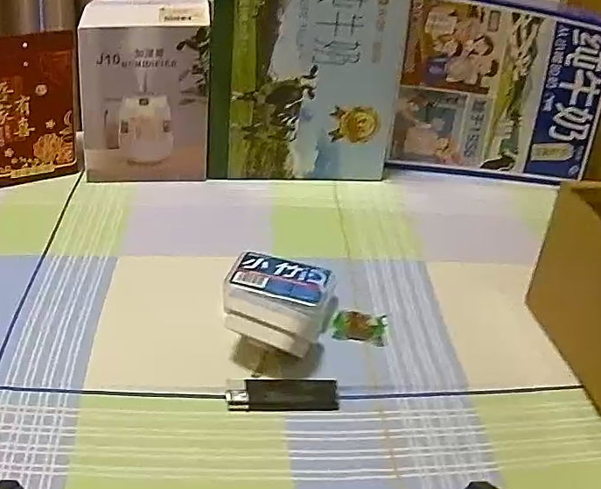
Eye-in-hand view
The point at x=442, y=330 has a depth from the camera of 53.9cm.
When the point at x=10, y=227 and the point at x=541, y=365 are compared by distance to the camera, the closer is the point at x=541, y=365.
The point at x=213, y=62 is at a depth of 64.2cm.
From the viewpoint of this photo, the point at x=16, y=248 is 57.5cm away.
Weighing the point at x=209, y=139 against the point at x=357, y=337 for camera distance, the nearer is the point at x=357, y=337.
